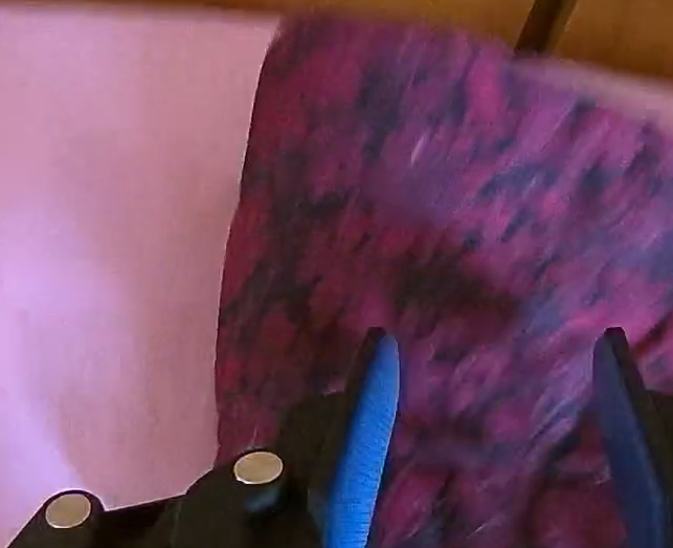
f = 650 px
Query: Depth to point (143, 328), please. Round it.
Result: 0.19 metres.
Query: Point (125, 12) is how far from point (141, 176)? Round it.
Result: 0.11 metres.
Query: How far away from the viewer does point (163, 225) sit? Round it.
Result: 0.21 metres.
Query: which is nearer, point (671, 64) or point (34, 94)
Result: Point (34, 94).
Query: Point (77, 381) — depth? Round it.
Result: 0.18 metres.
